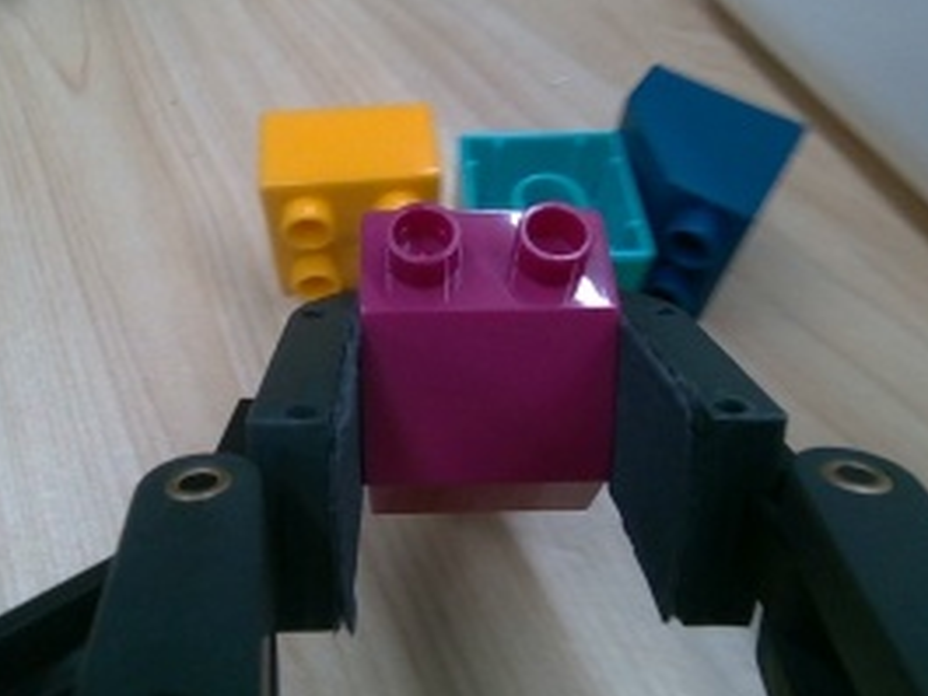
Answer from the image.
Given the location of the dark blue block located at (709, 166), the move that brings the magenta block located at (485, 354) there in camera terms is 1.7 inches right, 1.2 inches up and 1.9 inches forward.
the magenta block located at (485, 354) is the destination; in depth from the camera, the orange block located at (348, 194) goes closer
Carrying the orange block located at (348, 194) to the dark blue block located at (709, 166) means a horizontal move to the right in the frame.
